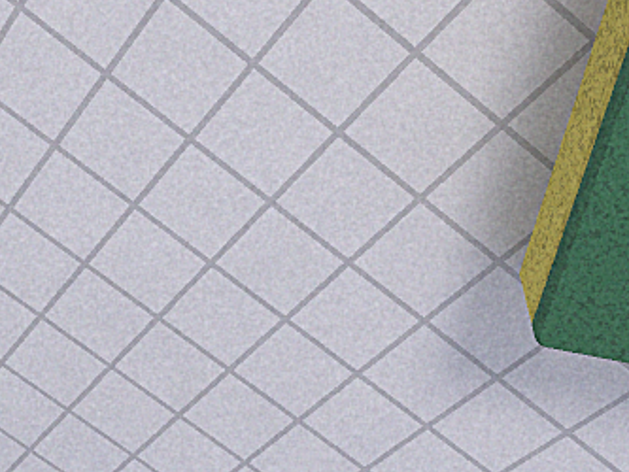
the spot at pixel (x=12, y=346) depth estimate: 9.6in
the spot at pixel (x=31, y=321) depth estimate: 9.3in
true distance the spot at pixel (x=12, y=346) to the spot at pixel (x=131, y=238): 2.5in
